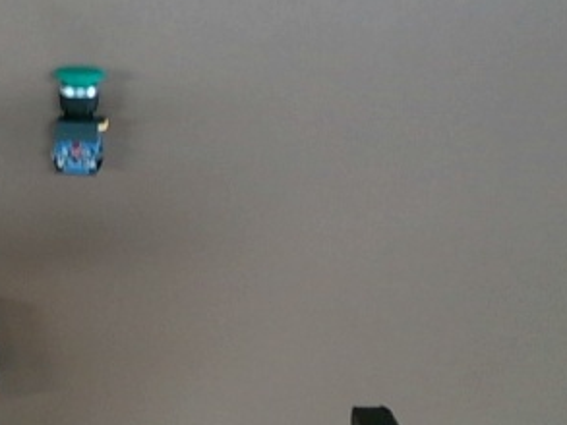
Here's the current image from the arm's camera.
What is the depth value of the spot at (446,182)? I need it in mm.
About 614 mm.
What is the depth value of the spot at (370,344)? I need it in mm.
About 647 mm.
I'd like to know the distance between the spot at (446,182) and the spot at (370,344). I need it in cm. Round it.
About 15 cm.
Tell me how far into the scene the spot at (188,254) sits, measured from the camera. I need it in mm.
About 604 mm.
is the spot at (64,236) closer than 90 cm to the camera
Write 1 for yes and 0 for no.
1
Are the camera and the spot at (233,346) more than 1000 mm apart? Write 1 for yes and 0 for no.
0
